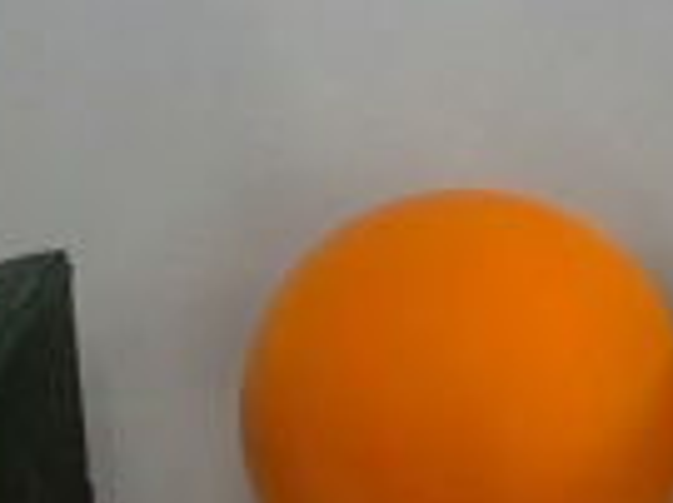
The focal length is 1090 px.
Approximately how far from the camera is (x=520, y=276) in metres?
0.09

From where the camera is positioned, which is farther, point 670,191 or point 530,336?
point 670,191

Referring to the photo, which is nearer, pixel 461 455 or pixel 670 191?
pixel 461 455

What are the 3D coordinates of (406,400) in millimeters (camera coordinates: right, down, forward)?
(6, 12, 85)

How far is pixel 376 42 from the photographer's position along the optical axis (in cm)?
12.7

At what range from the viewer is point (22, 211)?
126 millimetres

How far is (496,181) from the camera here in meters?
0.12

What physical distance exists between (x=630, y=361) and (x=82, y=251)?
0.215ft

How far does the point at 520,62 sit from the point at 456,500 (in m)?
0.06

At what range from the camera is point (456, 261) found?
0.09 metres

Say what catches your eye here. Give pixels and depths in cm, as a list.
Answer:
- orange ball (466, 410): 8.4 cm

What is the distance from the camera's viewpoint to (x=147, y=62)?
12.9 centimetres

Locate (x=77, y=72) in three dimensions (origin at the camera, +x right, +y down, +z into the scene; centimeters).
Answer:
(-3.0, -2.1, 12.9)

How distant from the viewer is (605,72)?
0.12 meters

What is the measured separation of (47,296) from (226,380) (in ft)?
0.11

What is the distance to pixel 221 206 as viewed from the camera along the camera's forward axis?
124mm

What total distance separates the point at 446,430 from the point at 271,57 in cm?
5.9
